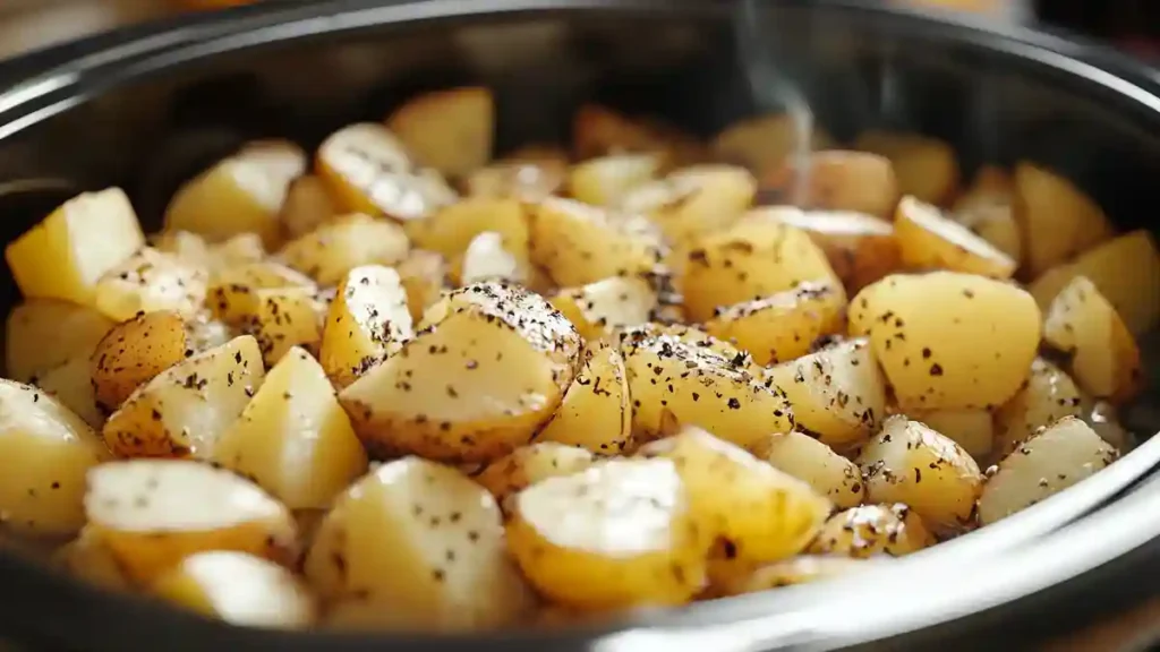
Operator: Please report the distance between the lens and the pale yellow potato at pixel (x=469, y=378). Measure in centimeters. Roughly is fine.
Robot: 36 centimeters
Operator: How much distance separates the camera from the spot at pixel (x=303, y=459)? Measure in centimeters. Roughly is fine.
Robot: 36 centimeters
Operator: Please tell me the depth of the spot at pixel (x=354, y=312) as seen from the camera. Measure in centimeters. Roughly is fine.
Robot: 41 centimeters
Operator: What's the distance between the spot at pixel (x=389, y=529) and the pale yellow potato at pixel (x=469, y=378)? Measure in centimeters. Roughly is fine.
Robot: 4 centimeters
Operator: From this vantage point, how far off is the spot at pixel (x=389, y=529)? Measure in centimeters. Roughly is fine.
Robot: 33 centimeters
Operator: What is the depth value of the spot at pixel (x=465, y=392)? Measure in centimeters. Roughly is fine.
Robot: 36 centimeters
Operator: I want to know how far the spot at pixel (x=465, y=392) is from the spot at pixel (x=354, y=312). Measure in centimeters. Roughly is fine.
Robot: 6 centimeters
